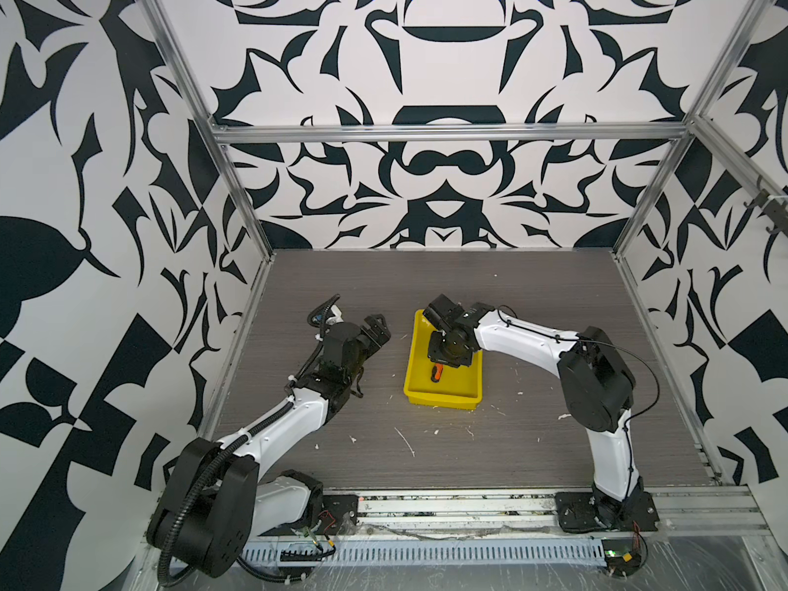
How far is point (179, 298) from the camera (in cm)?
85.8
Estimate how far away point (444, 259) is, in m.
1.25
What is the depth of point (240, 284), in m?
1.15
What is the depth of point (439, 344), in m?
0.85
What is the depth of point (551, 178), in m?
1.09
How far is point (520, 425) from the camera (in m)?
0.88
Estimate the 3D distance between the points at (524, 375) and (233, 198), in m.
0.96
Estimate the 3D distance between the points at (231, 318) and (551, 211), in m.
1.02
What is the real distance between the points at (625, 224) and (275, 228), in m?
1.13
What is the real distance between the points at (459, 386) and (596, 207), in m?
0.70
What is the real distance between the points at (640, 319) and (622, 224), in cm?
32.0
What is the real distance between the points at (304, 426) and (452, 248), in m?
0.80
